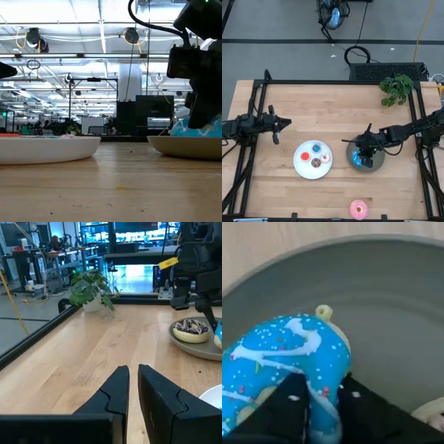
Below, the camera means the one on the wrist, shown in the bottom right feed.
Input: Distance from the spot at (349, 313) to the round grey plate at (426, 305)? Tell me briefly.
Output: Around 3 cm, point to point.
Input: Distance from the spot at (383, 393) to the spot at (399, 289)? Tell me briefly.
Output: Around 5 cm, point to point.
Input: Distance from the spot at (425, 338) to the spot at (304, 355)? Tell me briefly.
Output: Around 6 cm, point to point.
Input: How far back from the spot at (304, 355) is the spot at (399, 289) along the optical axis? Tell me briefly.
Output: Depth difference is 3 cm.
